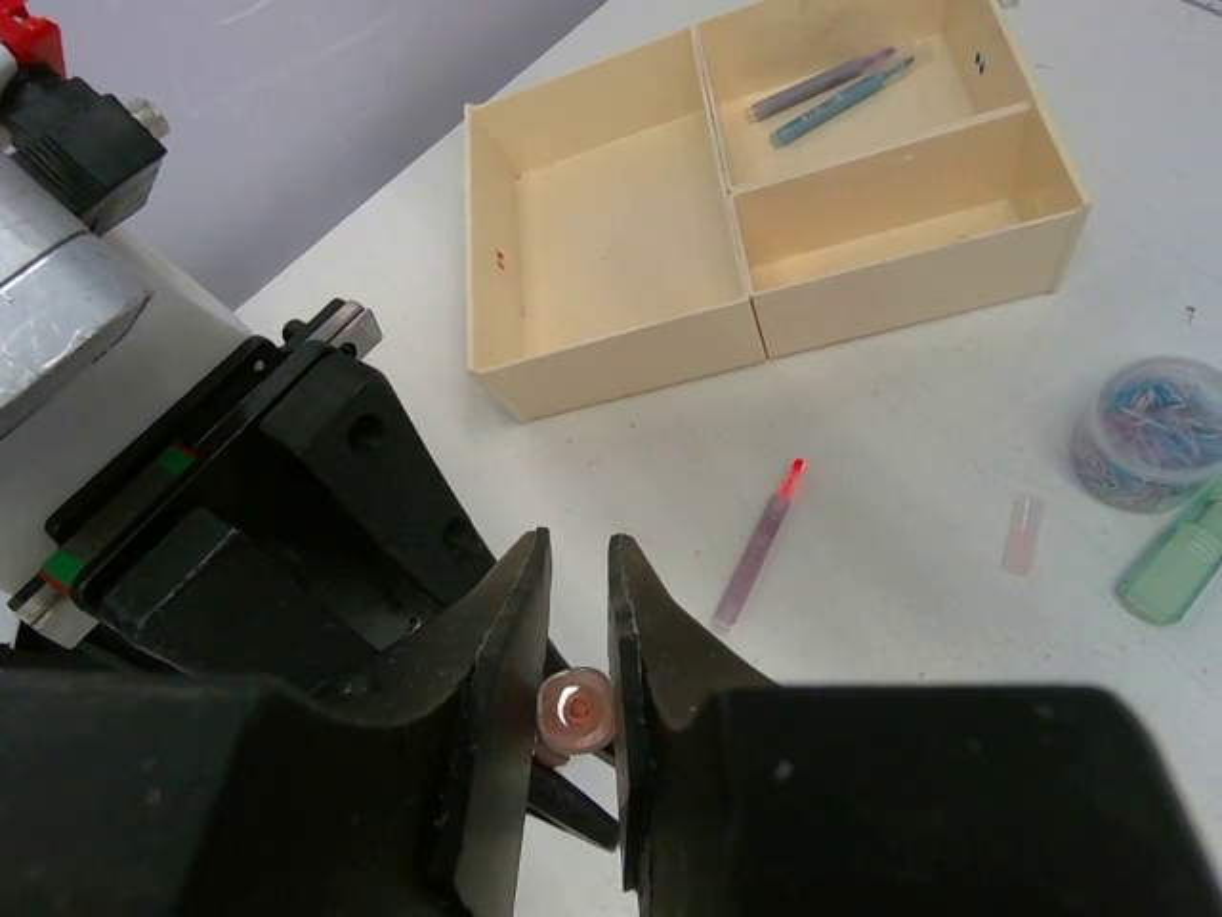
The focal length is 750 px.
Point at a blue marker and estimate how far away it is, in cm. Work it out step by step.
Location: (867, 86)
Edges: (772, 142), (914, 60)
Size in the image = √((914 − 772)² + (142 − 60)²) = 164 px
True size ≈ 10.8 cm
Depth = focal length × true size ÷ size in the image = 750 × 10.8 ÷ 164 = 49.4 cm
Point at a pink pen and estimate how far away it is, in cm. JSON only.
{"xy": [745, 577], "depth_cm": 40.9}
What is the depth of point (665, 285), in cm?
49.9
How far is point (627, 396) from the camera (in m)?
0.484
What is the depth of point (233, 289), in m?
0.676
